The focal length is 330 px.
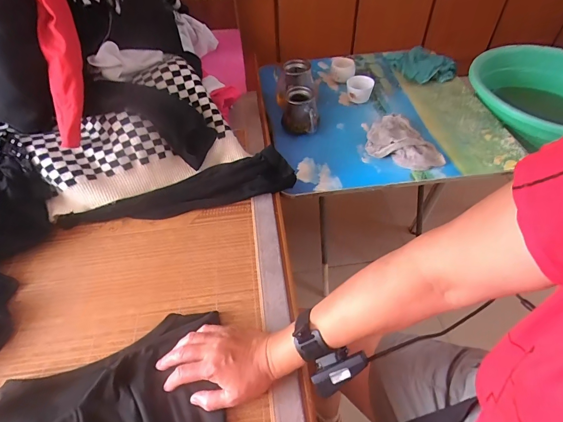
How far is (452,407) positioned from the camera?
0.432 metres

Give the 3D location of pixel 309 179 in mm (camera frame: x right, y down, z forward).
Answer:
(62, -70, 733)

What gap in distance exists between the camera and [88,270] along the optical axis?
56.7cm

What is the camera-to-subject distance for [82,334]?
0.492m

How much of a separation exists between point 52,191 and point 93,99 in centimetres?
19.1

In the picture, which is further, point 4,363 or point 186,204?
point 186,204

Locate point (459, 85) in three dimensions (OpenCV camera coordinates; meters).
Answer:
(0.491, -0.345, 0.919)

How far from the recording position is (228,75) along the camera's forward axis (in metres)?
1.042

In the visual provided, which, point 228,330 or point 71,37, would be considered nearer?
point 228,330

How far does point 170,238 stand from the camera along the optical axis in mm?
604

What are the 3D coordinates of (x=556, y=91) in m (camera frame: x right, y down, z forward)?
(0.949, -0.411, 1.151)

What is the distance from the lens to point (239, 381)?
1.331 ft

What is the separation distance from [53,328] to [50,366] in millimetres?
56

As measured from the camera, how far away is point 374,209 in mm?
1219

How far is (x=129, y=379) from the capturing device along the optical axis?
17.06 inches

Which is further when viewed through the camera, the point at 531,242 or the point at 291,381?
the point at 291,381

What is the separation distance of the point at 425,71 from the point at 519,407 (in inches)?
34.88

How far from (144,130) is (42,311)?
349 millimetres

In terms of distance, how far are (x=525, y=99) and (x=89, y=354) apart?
139.6 cm

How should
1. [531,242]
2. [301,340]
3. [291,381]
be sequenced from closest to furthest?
[531,242] → [301,340] → [291,381]

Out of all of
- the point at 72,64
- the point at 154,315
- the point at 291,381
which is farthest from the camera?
the point at 72,64

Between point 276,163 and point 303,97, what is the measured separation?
23.8cm

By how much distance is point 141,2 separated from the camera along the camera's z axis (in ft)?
2.280
